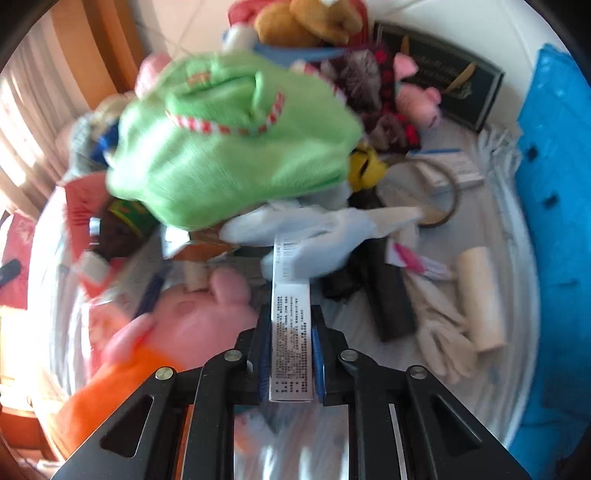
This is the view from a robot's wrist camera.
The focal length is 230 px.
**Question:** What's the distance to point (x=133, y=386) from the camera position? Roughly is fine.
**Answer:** 0.08 m

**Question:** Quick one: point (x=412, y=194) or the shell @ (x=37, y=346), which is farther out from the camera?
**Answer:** I can't see the shell here.

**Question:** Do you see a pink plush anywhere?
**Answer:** yes

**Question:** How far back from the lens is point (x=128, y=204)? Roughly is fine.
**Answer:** 0.14 m

